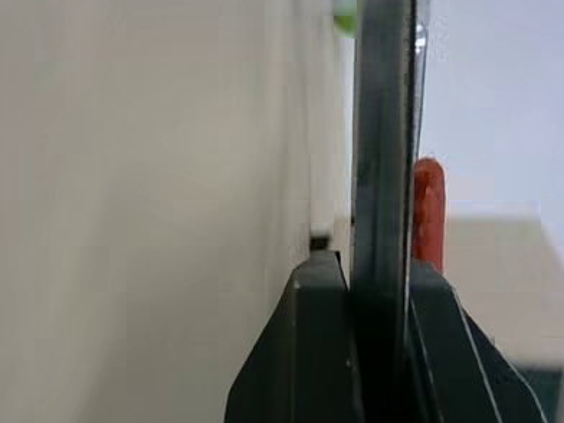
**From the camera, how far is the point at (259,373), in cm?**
6.5 centimeters

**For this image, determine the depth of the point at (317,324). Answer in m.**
0.066 meters

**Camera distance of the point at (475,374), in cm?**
6.1 centimeters

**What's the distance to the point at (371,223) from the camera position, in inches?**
2.5 inches

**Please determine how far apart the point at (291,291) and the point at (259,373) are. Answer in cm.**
1.3 centimeters

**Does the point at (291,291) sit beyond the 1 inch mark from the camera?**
yep

